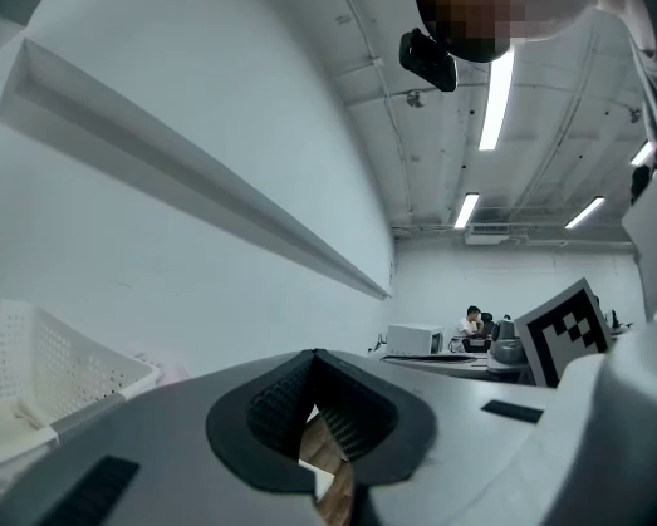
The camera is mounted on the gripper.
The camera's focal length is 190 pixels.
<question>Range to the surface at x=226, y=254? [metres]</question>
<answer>0.71 m.</answer>
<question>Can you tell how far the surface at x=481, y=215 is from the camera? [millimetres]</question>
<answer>3542 mm.</answer>
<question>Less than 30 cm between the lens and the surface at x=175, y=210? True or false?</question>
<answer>False.</answer>
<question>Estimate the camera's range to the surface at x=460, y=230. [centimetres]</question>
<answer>420 cm.</answer>
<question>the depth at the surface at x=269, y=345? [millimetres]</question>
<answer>944 mm.</answer>
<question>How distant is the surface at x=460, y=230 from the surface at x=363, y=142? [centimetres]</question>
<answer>354 cm.</answer>
